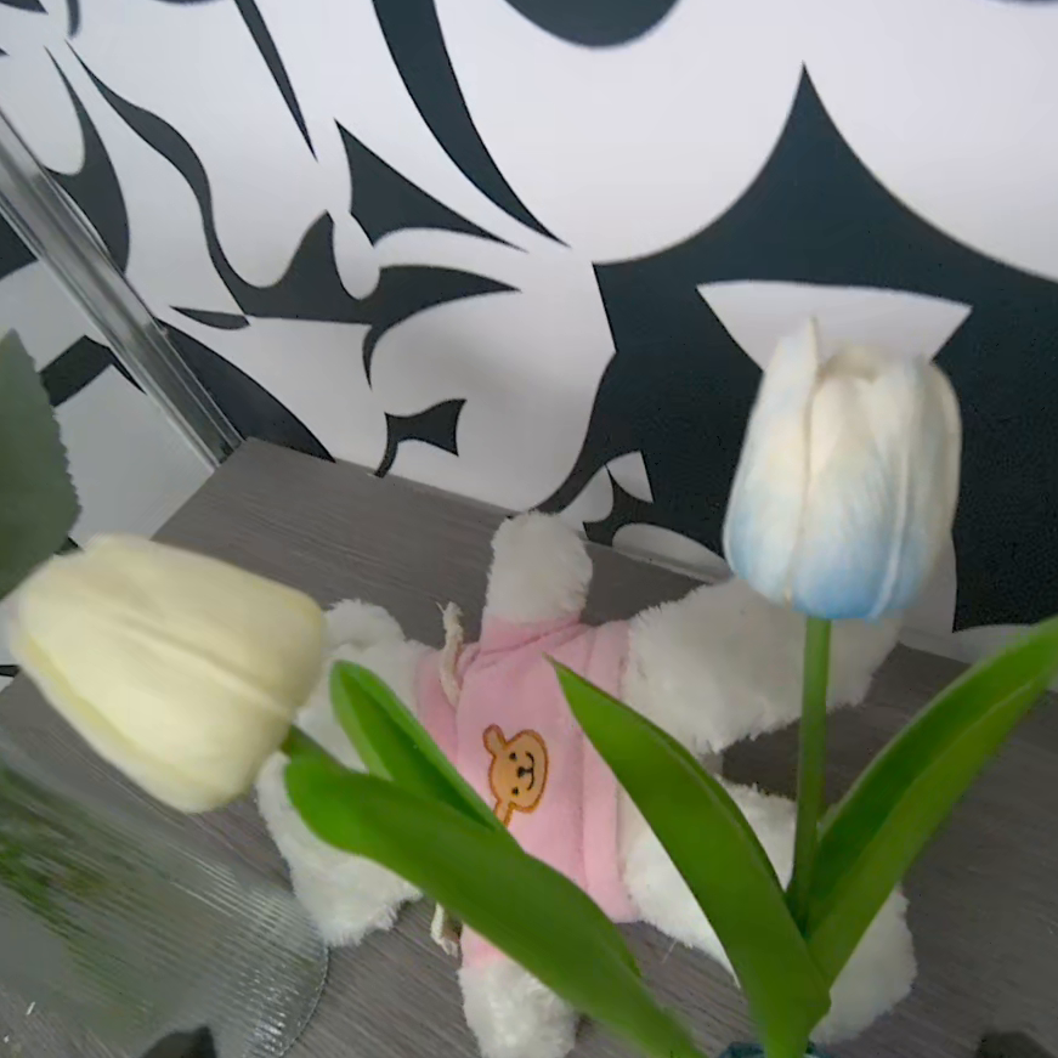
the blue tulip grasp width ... 3 centimeters
